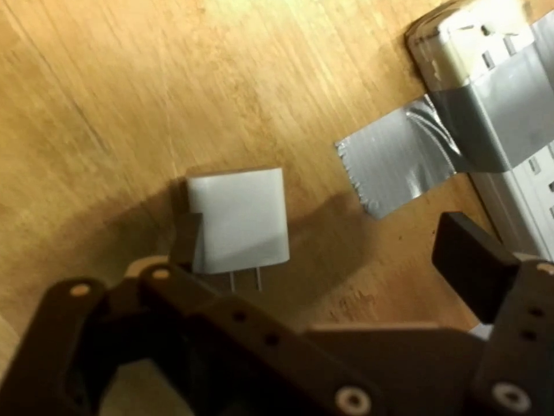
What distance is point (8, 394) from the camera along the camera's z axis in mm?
72

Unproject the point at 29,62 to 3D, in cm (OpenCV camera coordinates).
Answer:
(-10.6, -6.3, 17.6)

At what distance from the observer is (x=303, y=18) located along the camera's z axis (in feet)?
0.668

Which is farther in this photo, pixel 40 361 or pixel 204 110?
pixel 204 110

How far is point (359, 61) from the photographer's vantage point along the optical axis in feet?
0.701

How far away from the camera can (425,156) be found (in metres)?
0.231

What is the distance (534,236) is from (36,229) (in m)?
0.243

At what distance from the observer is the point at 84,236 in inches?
7.51

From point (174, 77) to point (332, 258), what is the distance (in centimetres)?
12.1

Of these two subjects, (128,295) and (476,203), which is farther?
(476,203)

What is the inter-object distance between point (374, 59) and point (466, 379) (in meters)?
0.177

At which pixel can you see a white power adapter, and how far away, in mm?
(242, 219), 185 mm

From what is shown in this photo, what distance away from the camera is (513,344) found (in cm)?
8.3

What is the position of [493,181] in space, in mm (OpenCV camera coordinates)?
(111, -14, 225)

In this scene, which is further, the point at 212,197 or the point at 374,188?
the point at 374,188

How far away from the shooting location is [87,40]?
0.181 m

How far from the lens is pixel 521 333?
0.287 ft
